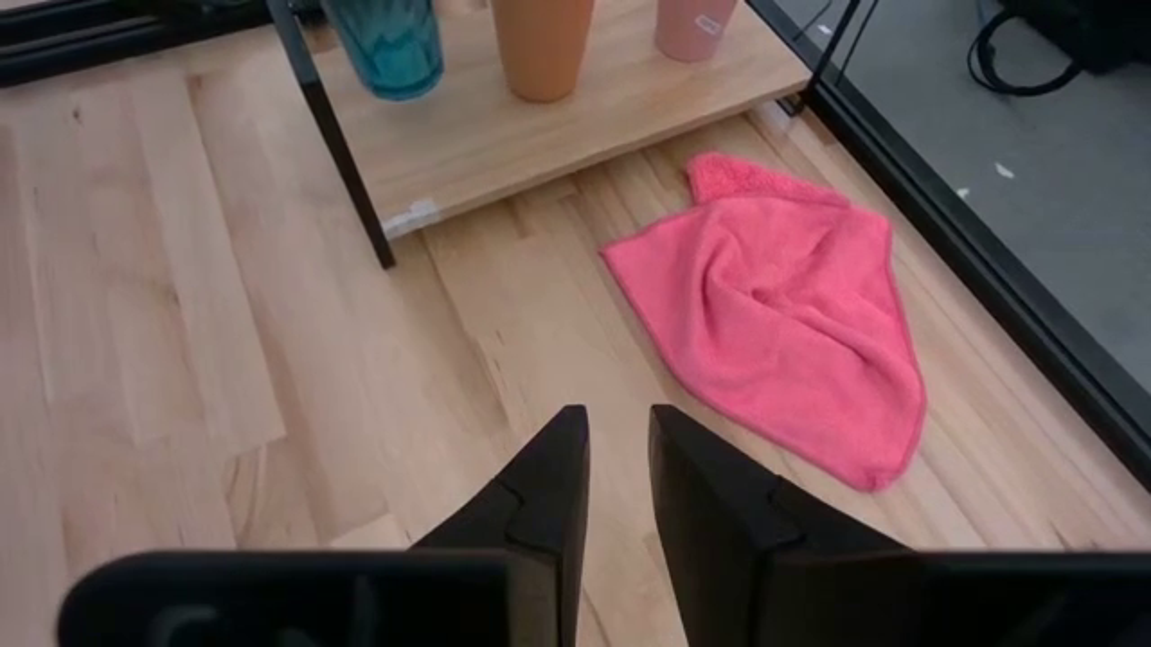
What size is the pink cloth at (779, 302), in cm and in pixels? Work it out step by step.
Physical size ≈ 23.5 cm
Edges: (648, 228), (921, 382)
Apparent size = sqrt((921 - 648)^2 + (382 - 228)^2) = 313 px
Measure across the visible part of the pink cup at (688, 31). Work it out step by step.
Physical size ≈ 5.5 cm
Edges: (657, 31), (722, 31)
Apparent size = 722 - 657 = 65 px
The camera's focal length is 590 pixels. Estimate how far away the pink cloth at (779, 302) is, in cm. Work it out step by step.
Distance = focal length * physical size / apparent size = 590 * 23.5 / 313 = 44.3 cm
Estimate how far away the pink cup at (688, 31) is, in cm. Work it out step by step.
Distance = focal length * physical size / apparent size = 590 * 5.5 / 65 = 49.9 cm
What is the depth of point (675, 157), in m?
0.524
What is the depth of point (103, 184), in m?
0.477
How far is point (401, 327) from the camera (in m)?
0.435
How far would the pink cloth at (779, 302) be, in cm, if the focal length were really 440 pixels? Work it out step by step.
Distance = focal length * physical size / apparent size = 440 * 23.5 / 313 = 33.0 cm
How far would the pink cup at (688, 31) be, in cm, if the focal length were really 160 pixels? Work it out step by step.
Distance = focal length * physical size / apparent size = 160 * 5.5 / 65 = 13.5 cm
